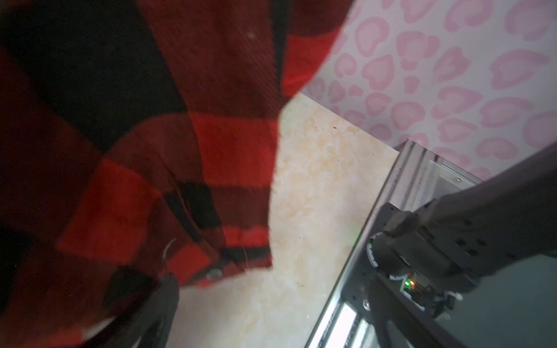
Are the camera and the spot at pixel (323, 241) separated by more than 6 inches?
Yes.
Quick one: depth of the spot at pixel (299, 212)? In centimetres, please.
36.7 centimetres.
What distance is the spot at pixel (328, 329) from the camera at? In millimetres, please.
279 millimetres.
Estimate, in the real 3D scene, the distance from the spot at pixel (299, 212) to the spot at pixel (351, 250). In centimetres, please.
10.8 centimetres.
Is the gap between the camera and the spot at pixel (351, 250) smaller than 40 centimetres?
Yes.
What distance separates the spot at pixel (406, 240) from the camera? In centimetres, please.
22.8 centimetres.
